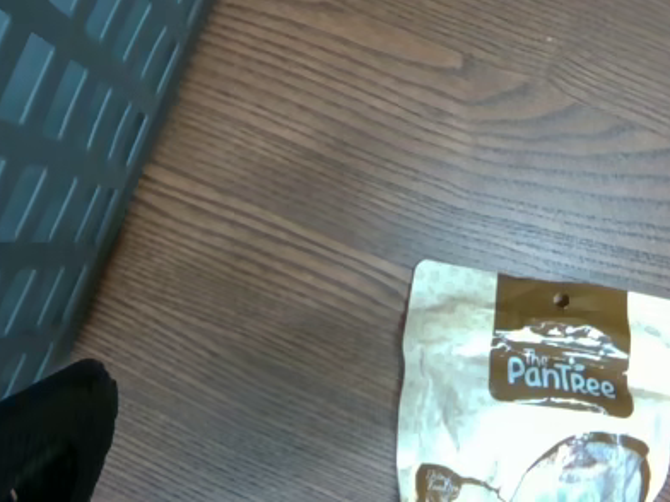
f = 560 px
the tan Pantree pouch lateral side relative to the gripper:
right
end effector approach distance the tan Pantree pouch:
136 mm
